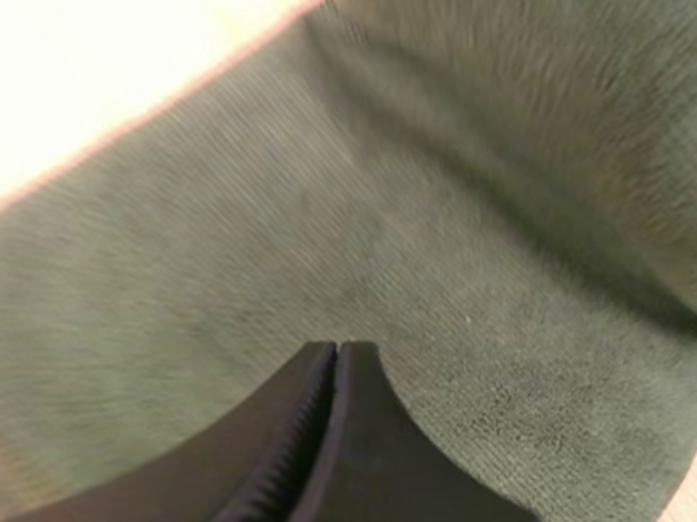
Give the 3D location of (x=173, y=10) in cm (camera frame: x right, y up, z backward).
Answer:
(-4.7, 6.8, -16.1)

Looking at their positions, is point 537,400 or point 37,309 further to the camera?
point 537,400

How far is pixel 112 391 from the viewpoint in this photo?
0.460ft

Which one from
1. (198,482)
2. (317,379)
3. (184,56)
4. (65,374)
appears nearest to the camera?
(198,482)

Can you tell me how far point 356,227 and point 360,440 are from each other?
0.086 meters

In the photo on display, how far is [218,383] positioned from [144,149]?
0.196 ft

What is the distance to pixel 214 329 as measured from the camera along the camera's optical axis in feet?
0.480

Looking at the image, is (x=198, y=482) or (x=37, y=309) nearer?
(x=198, y=482)

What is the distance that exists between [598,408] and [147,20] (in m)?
0.163

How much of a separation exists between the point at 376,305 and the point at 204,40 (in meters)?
0.084

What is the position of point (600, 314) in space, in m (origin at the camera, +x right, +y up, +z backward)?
(0.072, -0.015, -0.168)

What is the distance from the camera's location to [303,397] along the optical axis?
92mm

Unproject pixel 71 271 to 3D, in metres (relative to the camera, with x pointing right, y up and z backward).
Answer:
(-0.062, -0.002, -0.141)

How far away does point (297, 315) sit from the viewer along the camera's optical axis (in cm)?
15.1

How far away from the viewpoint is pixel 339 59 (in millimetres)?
158

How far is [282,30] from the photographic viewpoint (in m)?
0.165

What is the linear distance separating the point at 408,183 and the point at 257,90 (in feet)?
0.153

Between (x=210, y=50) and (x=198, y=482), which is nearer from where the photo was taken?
(x=198, y=482)

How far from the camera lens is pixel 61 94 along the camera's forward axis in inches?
5.90

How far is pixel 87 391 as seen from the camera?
0.139m

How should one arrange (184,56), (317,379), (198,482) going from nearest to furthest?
(198,482) < (317,379) < (184,56)

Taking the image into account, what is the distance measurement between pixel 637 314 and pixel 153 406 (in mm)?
131

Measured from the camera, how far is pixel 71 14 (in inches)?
6.04
